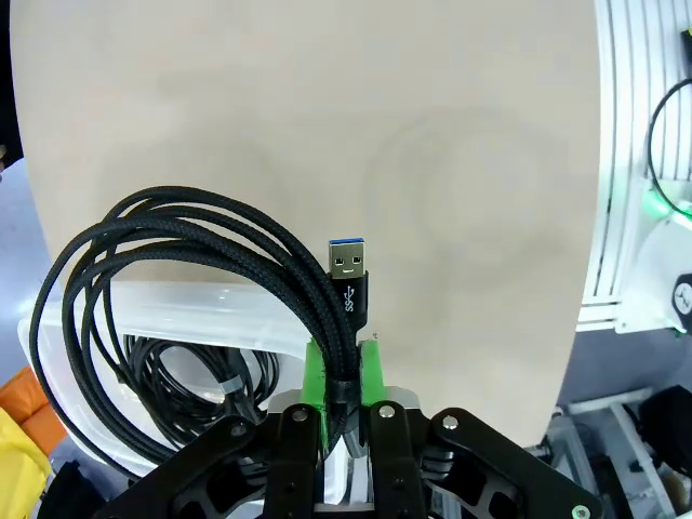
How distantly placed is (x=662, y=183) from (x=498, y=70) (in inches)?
13.96

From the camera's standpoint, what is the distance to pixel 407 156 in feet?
0.998

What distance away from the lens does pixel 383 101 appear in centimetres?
28.7

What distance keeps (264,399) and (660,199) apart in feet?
1.872

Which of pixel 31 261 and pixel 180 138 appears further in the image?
pixel 31 261

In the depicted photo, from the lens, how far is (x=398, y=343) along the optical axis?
0.380 metres

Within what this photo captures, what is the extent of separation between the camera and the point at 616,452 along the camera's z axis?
1.551 metres

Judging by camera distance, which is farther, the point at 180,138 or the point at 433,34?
the point at 180,138

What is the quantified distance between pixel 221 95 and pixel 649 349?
6.042 feet

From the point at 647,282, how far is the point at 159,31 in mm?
649

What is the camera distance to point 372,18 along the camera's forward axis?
0.260 meters

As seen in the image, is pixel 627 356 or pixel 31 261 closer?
pixel 627 356

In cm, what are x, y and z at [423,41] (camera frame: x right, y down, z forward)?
(6.0, -17.3, 26.4)

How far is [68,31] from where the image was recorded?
27.2 centimetres

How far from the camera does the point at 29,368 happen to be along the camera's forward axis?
42.26 inches

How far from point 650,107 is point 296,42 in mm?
453

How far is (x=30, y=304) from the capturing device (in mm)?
1608

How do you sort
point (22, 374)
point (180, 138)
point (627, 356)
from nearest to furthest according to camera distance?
point (180, 138) → point (22, 374) → point (627, 356)

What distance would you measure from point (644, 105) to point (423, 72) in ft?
1.155

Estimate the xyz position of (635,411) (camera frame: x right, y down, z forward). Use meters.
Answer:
(1.355, 0.673, 1.389)

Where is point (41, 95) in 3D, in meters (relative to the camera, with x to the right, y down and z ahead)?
(-0.327, -0.185, 0.302)

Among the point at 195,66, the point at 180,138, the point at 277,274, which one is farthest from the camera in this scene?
the point at 180,138

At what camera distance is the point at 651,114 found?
0.377 m
